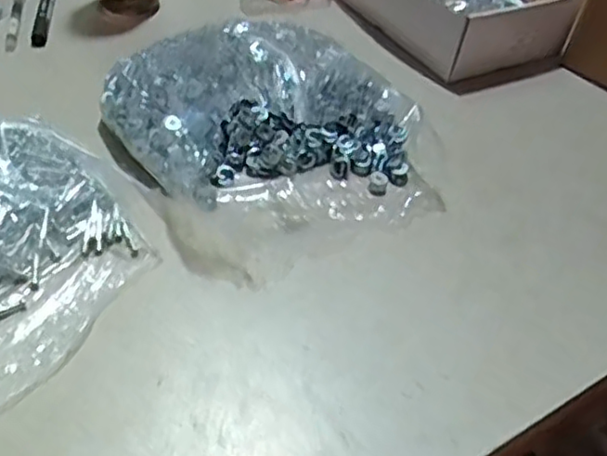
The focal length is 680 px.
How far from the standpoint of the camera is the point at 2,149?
1.460 feet

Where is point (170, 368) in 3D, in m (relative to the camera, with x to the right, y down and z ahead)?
(-0.078, 0.082, 0.392)

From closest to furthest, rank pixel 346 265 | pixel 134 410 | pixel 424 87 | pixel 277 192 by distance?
1. pixel 134 410
2. pixel 346 265
3. pixel 277 192
4. pixel 424 87

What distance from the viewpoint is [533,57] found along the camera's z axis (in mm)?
709

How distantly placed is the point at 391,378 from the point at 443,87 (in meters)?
0.342

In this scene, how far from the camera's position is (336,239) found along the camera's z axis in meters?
0.475

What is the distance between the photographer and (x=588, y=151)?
0.598 metres

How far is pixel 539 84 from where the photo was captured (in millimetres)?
653

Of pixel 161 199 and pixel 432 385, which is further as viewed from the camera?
pixel 161 199

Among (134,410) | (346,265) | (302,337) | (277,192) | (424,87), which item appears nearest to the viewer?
(134,410)

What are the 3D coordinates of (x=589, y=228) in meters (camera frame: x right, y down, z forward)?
(0.217, 0.000, 0.533)

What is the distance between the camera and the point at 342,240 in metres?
0.475

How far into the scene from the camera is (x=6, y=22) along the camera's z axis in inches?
24.96

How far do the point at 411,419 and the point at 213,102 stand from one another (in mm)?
282

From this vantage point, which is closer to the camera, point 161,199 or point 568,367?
point 568,367

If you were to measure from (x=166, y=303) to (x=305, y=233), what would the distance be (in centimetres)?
11.2

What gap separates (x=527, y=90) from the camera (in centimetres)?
64.7

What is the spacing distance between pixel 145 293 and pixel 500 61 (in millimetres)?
460

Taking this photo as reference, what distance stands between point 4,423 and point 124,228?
0.152 metres

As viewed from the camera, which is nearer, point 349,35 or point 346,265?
point 346,265

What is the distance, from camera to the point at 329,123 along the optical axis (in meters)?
0.539

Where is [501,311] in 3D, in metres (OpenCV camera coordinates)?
(0.129, 0.055, 0.454)

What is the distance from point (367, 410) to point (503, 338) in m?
0.110
